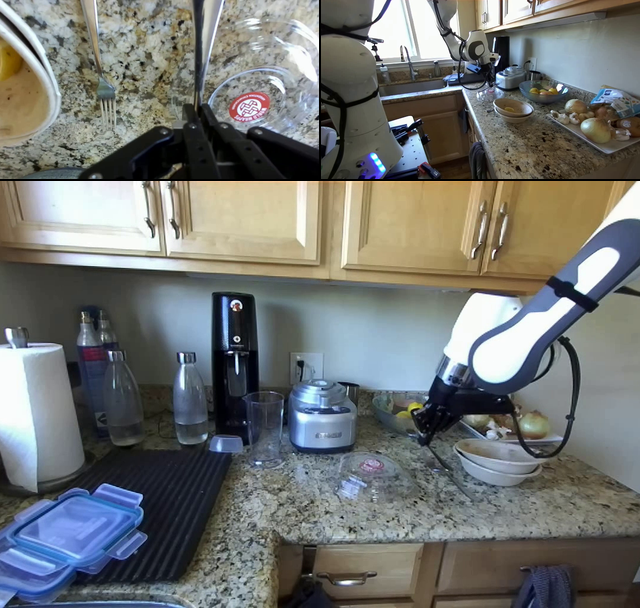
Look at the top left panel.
To fit around the red label at (x=249, y=106), the fingers should spread 0.053 metres.
